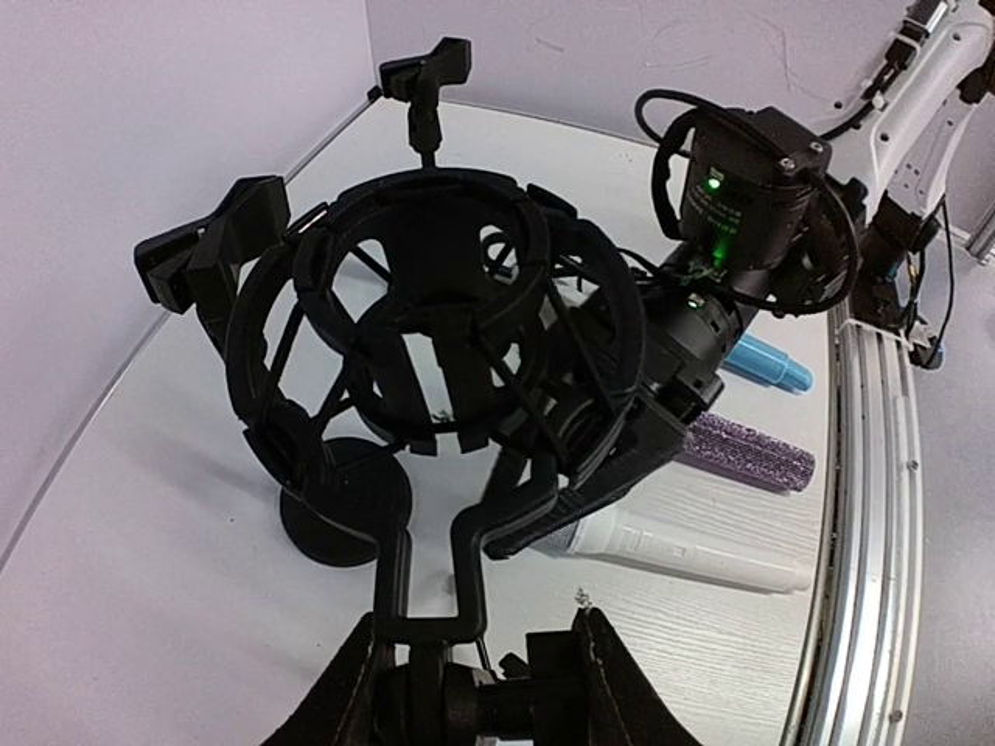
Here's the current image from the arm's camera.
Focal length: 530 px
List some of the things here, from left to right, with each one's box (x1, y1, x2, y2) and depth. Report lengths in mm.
black round object: [280, 438, 412, 567], 413 mm
white tube: [567, 505, 812, 594], 362 mm

